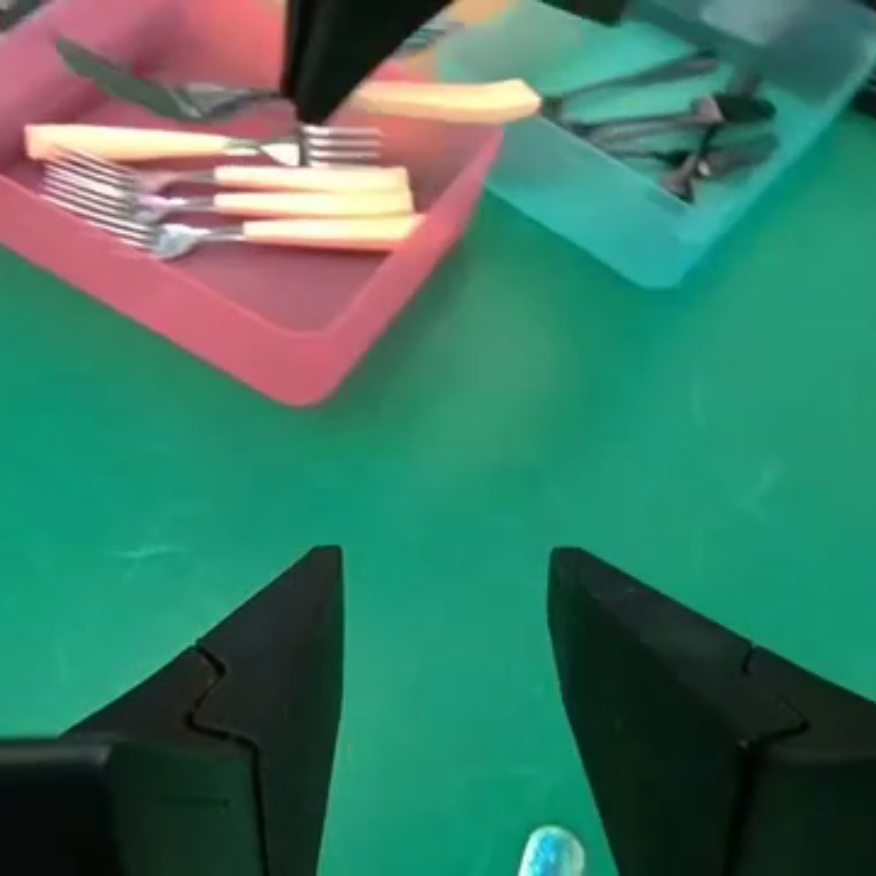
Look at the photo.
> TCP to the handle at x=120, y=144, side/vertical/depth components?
Left 0.159m, up 0.064m, forward 0.387m.
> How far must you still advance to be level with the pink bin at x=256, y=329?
0.239m.
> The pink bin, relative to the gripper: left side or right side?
Left.
